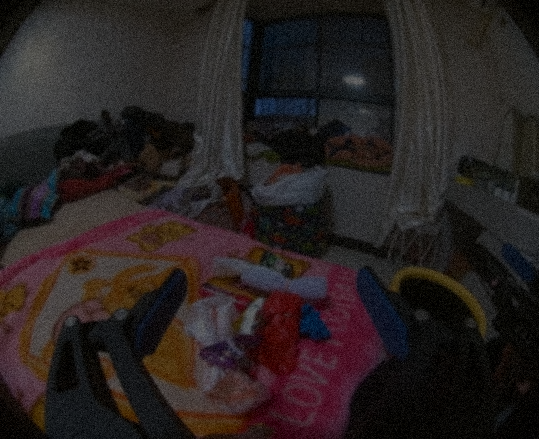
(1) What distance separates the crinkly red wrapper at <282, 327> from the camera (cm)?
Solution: 25.3 cm
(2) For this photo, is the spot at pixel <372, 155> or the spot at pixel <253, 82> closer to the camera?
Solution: the spot at pixel <372, 155>
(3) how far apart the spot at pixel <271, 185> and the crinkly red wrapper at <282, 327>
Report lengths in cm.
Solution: 106.3 cm
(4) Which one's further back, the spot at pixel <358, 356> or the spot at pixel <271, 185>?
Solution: the spot at pixel <271, 185>
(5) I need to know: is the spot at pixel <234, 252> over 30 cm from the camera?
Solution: yes
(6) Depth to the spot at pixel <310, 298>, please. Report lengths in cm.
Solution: 31.3 cm
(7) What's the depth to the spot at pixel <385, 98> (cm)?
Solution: 169.0 cm
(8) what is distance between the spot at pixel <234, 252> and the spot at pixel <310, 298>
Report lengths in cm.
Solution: 24.1 cm
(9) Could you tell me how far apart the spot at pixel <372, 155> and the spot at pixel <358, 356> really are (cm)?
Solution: 143.1 cm
